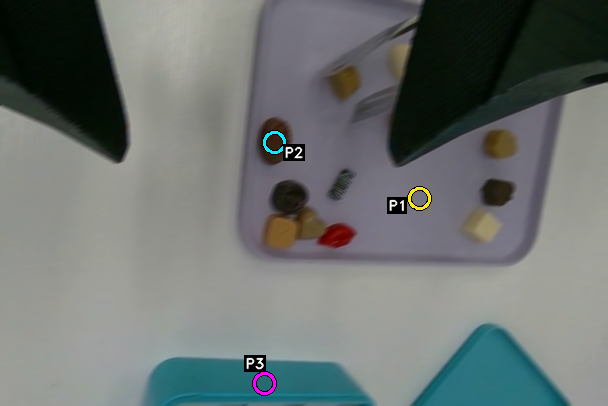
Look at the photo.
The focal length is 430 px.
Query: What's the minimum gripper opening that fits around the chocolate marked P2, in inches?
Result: approximately 0.9 inches
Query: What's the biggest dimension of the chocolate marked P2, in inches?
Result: approximately 1.4 inches
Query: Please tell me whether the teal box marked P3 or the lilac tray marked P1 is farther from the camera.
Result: the lilac tray
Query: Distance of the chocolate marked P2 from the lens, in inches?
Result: approximately 13.1 inches
